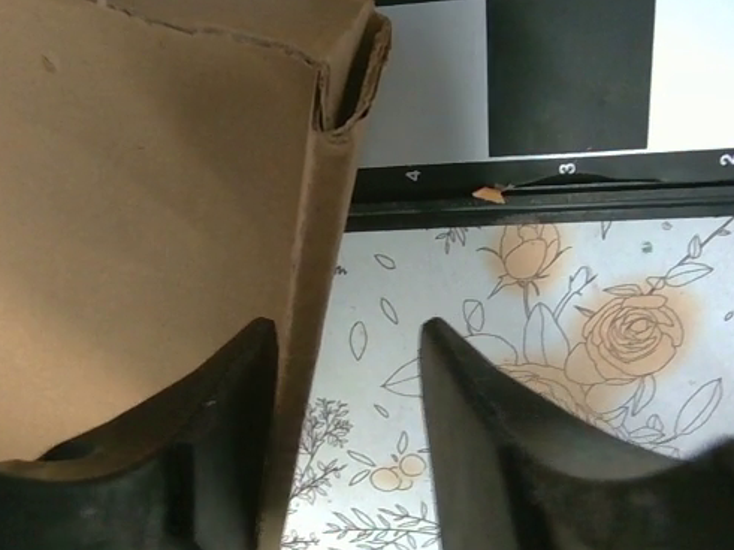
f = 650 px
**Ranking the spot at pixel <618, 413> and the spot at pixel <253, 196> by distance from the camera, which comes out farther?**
the spot at pixel <618, 413>

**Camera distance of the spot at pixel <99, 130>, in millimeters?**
approximately 147 mm

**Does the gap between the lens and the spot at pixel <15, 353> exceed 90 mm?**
yes

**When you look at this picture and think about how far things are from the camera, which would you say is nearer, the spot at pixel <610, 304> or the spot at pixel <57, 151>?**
the spot at pixel <57, 151>

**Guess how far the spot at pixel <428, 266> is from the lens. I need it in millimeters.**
approximately 183 mm

